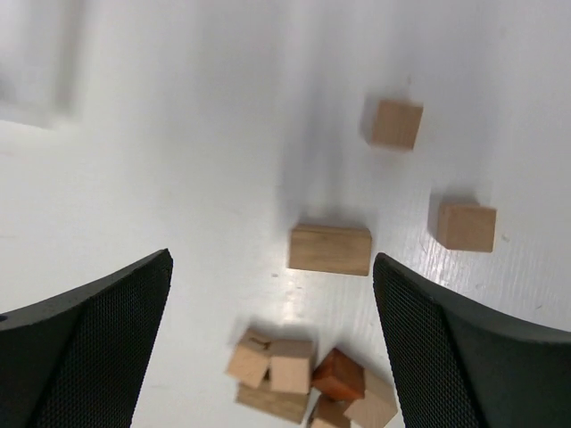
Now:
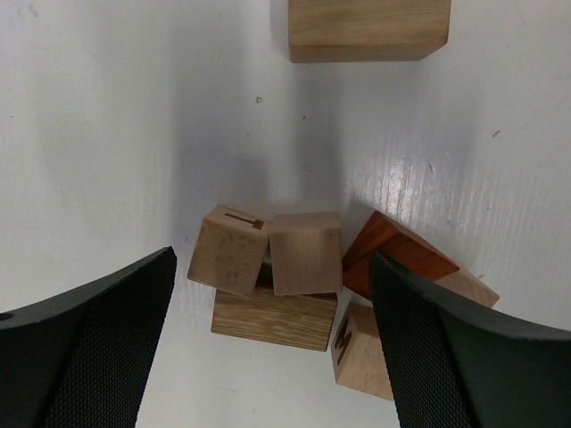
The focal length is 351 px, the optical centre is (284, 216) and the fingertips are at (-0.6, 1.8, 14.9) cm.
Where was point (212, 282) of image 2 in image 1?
[239, 377]
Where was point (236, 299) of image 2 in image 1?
[251, 385]
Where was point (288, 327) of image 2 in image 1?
[279, 406]
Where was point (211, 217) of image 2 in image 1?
[243, 341]
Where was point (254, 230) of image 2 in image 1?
[264, 350]
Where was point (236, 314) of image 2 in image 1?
[250, 394]
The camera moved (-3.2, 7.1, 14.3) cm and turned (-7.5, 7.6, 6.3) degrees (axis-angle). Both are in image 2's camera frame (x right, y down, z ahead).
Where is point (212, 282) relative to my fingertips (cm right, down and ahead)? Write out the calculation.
In image 1: (239, 377)
Lens distortion: small
Without the rotation = (239, 377) rotated by (7.5, -7.6, -6.3) degrees = (209, 333)
Disparity in y = 333 - 282 = 51 px
Pixels from centre = 333 - 216 = 117 px
Depth = (focal length * move down - pixels from centre * move ahead) / disparity = (351 * 7.1 - 117 * 14.3) / 51 = (2492.1 - 1673.1) / 51 = 819 / 51 = 16.1 cm
Right of the camera = (x - centre x) * depth / focal length = (212 - 284) * 16.1 / 351 = -3.3 cm
Down from the camera = (y - centre y) * depth / focal length = (282 - 216) * 16.1 / 351 = 3.0 cm
Offset = (right, down, depth) - fingertips = (-3.3, 3.0, 16.1) - (-0.6, 1.8, 14.9) = (-2.7, 1.2, 1.2) cm
Would the fingertips close on that exact spot? maybe
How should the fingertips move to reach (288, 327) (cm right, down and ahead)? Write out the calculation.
In image 1: (279, 406)
Lens distortion: small
Without the rotation = (279, 406) rotated by (7.5, -7.6, -6.3) degrees = (251, 353)
Disparity in x = 251 - 288 = -37 px
Pixels from centre = 251 - 284 = -33 px
Depth = (focal length * move right - pixels from centre * move ahead) / disparity = (351 * (-3.2) - (-33) * 14.3) / (-37) = (-1123.2 - (-471.9)) / (-37) = -651.3 / (-37) = 17.6 cm
Right of the camera = (x - centre x) * depth / focal length = (288 - 284) * 17.6 / 351 = 0.2 cm
Down from the camera = (y - centre y) * depth / focal length = (327 - 216) * 17.6 / 351 = 5.6 cm
Offset = (right, down, depth) - fingertips = (0.2, 5.6, 17.6) - (-0.6, 1.8, 14.9) = (0.8, 3.8, 2.7) cm
Would the fingertips close on that exact spot? no
